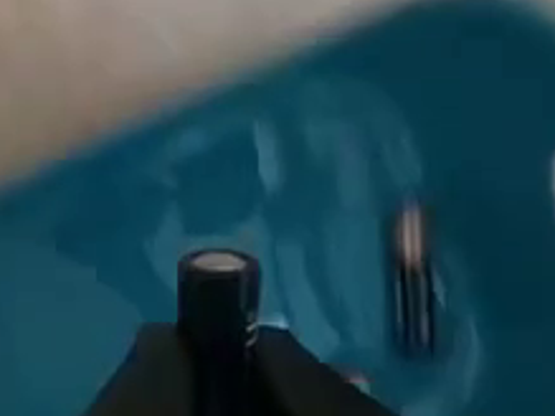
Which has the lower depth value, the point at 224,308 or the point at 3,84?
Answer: point at 224,308
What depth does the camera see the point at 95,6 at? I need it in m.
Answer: 0.214
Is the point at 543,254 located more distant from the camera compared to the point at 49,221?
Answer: Yes
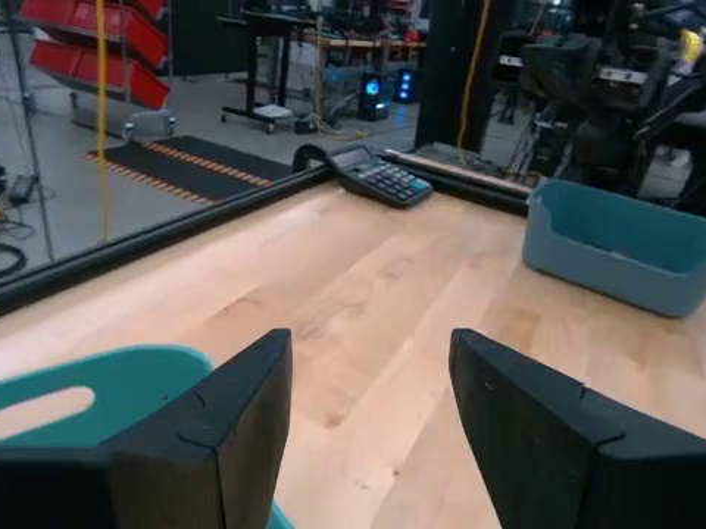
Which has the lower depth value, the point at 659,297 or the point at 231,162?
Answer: point at 659,297
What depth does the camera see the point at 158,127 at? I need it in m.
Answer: 3.691
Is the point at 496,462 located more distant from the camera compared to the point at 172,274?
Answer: No
